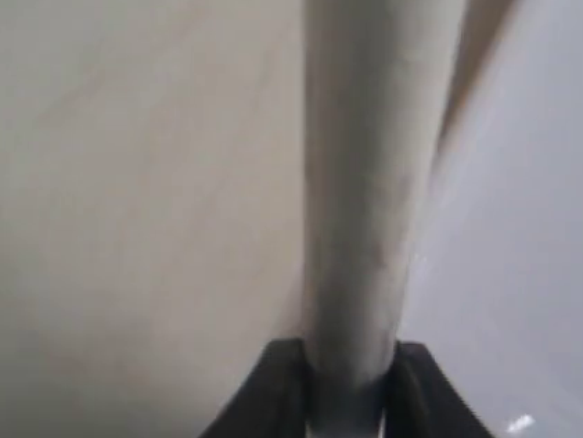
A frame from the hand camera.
Check if the point at (409, 338) is closer to camera than the point at (43, 137). Yes or no? no
Say the depth of the point at (367, 146). I need it in meters. Number only. 0.072
camera to the point at (207, 142) distance pls
I need it in meters. Number only. 0.139
Which lies at the greater depth: the point at (464, 334) or the point at (219, 246)? point at (464, 334)
